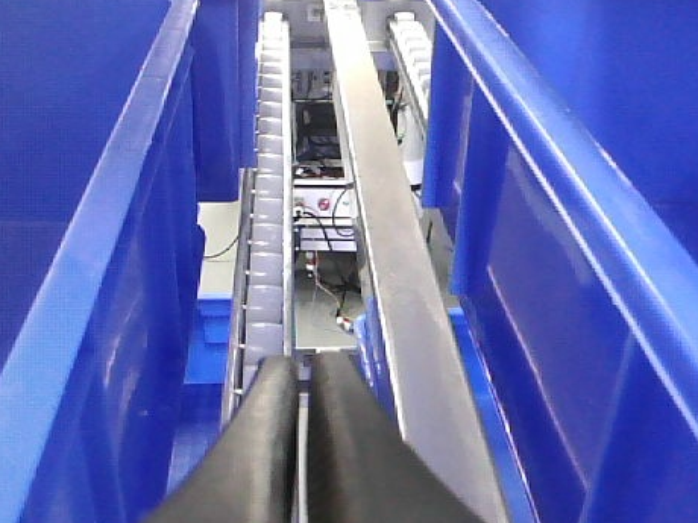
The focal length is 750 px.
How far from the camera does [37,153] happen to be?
466mm

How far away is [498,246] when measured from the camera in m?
0.39

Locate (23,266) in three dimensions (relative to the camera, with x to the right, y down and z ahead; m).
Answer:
(-0.203, 0.003, 0.461)

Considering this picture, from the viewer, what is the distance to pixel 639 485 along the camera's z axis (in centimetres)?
22.9

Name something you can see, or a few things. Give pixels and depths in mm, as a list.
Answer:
- roller rail (269, 190): 589 mm

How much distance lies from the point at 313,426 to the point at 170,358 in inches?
11.38

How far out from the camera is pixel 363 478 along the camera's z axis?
0.08 meters

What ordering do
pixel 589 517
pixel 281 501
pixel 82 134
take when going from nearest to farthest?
pixel 281 501
pixel 589 517
pixel 82 134

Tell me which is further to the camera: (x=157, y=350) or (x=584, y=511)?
(x=157, y=350)

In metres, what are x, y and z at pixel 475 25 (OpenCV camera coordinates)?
(0.062, -0.117, 0.368)

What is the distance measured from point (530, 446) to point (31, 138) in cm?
34.1

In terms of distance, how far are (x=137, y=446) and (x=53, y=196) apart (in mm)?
255

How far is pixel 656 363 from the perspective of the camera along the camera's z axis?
184 millimetres

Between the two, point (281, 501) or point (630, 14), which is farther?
point (630, 14)

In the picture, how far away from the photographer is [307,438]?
110mm

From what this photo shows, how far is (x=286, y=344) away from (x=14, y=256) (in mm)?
185

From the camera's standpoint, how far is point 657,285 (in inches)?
7.64

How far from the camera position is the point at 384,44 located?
922 mm
